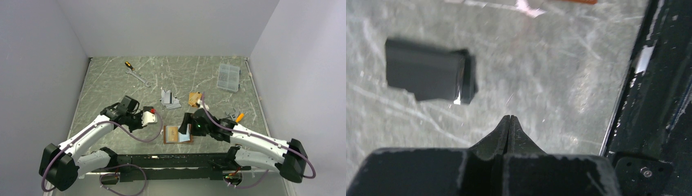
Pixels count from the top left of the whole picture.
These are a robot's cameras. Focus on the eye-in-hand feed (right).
the black pouch at pixel (425, 73) longest visible dimension: 106 millimetres
the black pouch at pixel (425, 73) camera depth: 206 millimetres
